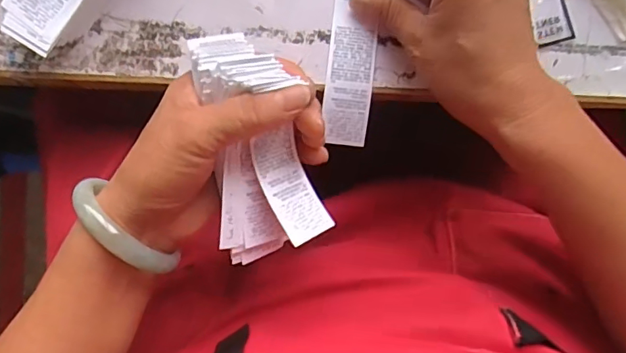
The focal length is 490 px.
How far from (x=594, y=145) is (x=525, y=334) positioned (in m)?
0.111

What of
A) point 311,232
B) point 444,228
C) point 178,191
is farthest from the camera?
point 444,228

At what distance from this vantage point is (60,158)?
0.410m

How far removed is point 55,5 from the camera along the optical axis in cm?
29.4

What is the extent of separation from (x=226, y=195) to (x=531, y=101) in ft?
0.569

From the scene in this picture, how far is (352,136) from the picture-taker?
33.6 centimetres

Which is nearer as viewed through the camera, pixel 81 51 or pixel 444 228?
pixel 81 51

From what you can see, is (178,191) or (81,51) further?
(81,51)

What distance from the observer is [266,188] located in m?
0.275

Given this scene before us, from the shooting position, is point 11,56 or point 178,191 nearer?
point 178,191

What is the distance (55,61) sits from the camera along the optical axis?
1.035 feet

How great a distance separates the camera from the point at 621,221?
258mm

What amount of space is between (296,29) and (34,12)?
0.158 m

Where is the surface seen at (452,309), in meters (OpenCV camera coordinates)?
(0.083, 0.079, 0.295)

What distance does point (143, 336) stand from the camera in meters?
0.330

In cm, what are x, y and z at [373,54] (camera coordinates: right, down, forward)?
(4.0, -8.1, 32.7)

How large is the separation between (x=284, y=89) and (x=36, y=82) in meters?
0.180

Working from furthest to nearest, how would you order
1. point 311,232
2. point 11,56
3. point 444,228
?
point 444,228 → point 11,56 → point 311,232

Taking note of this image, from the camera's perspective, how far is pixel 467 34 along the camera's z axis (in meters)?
0.263

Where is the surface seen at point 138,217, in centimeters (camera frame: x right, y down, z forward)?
(-9.0, 2.1, 25.5)

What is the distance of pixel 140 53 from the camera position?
32.0 centimetres

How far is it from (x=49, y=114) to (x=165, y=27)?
0.471 ft
